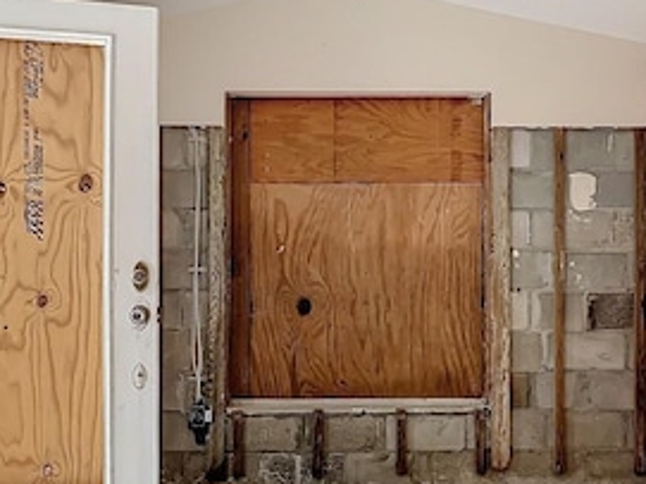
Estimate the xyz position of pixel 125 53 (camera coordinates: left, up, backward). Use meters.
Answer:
(0.69, 0.65, -2.89)

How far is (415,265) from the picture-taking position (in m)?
4.09

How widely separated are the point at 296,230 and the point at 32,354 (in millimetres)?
1653

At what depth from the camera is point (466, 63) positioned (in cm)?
402

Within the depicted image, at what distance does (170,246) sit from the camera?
4.02m

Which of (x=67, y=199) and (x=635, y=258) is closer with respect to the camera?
(x=67, y=199)

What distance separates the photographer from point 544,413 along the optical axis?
3917 millimetres

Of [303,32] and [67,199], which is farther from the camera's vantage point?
[303,32]

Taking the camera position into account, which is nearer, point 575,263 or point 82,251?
point 82,251

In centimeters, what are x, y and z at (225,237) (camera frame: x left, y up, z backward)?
(49, 2, -403)

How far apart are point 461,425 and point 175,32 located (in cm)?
243

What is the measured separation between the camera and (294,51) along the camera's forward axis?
4.05 m

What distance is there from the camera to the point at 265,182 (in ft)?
13.6

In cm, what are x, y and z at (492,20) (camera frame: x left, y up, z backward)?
(-85, 109, -403)

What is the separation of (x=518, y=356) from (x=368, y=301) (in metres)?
0.80

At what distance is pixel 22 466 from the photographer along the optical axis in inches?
108

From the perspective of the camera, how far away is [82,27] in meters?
2.86

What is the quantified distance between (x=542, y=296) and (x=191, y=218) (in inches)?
70.7

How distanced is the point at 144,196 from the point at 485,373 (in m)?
2.03

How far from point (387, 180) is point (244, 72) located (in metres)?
0.89

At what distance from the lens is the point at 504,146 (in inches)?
158
